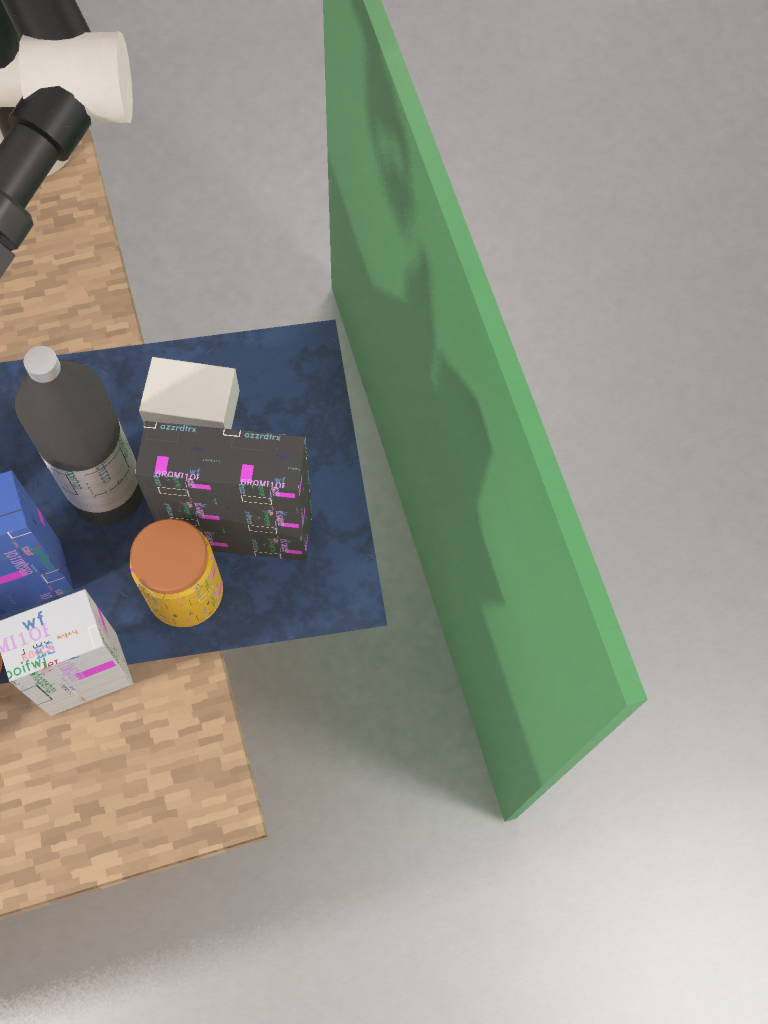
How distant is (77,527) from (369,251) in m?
0.634

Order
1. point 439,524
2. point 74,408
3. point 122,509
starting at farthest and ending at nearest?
point 439,524 → point 122,509 → point 74,408

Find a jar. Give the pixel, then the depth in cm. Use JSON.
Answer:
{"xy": [176, 572], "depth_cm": 118.3}

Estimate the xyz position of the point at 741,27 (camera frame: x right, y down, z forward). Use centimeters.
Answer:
(76.0, -103.1, 246.5)

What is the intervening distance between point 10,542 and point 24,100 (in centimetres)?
41.5

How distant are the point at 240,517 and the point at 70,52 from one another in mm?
473

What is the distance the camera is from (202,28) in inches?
95.53

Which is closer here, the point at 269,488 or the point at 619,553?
the point at 269,488

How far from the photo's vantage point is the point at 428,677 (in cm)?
193.2

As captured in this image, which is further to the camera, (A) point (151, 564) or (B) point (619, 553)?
(B) point (619, 553)

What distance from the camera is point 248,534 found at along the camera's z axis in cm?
126.3

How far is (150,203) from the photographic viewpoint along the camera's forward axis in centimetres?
226.3

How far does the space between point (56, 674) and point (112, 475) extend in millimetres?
223

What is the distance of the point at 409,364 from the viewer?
5.322 ft

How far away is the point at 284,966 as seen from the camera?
1.763 meters

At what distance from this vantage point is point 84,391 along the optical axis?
3.649ft

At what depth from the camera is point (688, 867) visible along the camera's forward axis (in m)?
1.831

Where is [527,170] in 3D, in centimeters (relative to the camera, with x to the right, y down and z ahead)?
(28.7, -68.2, 231.5)
